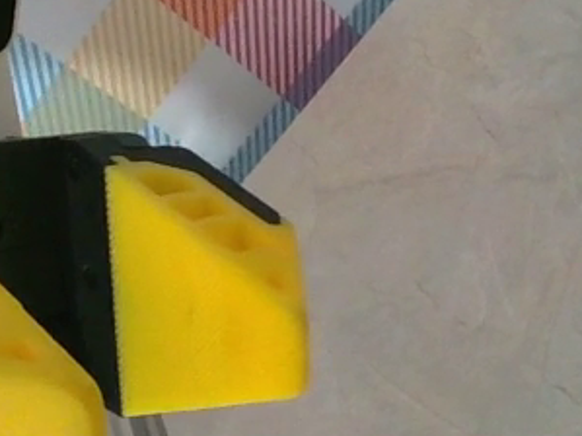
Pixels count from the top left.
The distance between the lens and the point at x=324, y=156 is 58.0 cm.
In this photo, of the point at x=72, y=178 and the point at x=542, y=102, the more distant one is the point at x=542, y=102.
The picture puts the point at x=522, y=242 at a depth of 41.6 cm.
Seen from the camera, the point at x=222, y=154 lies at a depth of 70.3 cm.
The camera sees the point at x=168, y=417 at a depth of 56.4 cm.
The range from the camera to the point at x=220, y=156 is 70.4 cm.
